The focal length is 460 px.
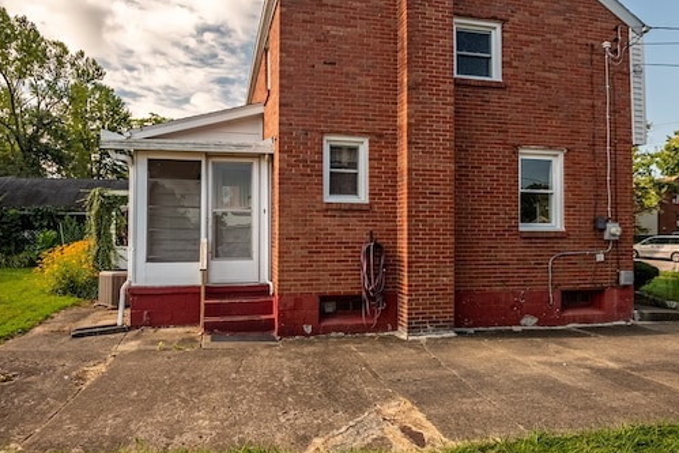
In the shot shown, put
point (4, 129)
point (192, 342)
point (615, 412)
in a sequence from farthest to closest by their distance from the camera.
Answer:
point (4, 129)
point (192, 342)
point (615, 412)

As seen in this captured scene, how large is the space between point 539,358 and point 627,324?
139 inches

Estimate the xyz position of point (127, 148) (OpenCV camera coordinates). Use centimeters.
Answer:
(-355, -131, 778)

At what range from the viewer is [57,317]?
8.82 metres

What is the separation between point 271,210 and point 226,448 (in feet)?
15.8

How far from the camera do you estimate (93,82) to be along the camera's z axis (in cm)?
4231

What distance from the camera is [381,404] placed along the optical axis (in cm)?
464

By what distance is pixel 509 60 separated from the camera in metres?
8.05

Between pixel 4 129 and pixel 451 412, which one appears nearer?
pixel 451 412

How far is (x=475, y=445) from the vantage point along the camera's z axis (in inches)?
147

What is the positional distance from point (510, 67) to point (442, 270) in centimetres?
387

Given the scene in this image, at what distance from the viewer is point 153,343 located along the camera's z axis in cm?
694

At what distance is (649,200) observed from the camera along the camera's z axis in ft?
98.6

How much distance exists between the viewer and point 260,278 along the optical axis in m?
8.34

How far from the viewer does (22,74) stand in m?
37.8

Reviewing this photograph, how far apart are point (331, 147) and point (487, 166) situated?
2739 millimetres

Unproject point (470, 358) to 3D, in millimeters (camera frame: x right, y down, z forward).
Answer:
(1733, 1738, 6182)

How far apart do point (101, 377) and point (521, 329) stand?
637 cm

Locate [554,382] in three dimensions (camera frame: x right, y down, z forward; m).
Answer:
(2.40, 1.74, 5.21)

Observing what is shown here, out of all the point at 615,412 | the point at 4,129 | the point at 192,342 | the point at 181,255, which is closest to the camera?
the point at 615,412

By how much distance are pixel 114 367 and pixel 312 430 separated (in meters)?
3.05

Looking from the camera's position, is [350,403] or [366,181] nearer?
[350,403]

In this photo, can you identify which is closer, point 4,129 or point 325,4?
point 325,4
